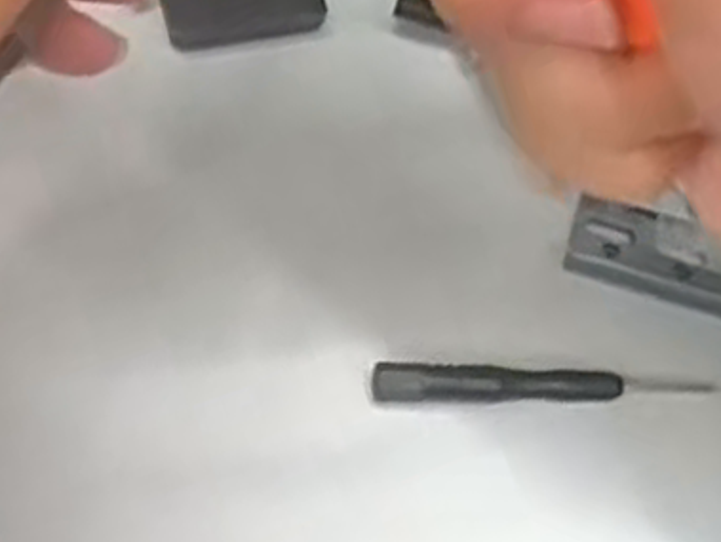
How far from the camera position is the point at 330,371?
0.947 feet

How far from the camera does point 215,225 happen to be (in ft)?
0.992

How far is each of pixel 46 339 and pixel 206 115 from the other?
6.5cm

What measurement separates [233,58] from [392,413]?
94 mm

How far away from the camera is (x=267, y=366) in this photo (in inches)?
11.37

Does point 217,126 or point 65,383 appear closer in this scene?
point 65,383

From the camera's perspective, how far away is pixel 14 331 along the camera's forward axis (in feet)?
0.932

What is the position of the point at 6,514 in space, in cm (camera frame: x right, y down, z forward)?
(-6.9, 4.8, 26.5)

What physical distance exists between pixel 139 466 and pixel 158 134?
0.256ft

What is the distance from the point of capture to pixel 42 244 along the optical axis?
0.959ft

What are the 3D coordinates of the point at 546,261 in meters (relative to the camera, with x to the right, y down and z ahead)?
(0.041, -0.002, 0.310)

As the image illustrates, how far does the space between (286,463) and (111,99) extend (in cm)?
9.4

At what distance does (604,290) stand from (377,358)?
54 millimetres

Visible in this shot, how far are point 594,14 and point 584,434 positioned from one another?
0.359ft

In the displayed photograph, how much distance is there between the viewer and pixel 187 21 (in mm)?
323

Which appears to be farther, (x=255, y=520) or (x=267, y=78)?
(x=267, y=78)

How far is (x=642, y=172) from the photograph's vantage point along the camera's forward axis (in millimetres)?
223

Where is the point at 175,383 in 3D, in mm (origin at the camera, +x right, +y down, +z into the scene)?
(-38, 23, 284)

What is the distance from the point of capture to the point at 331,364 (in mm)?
290

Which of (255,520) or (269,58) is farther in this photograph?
(269,58)

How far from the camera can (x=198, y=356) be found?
28.8 centimetres
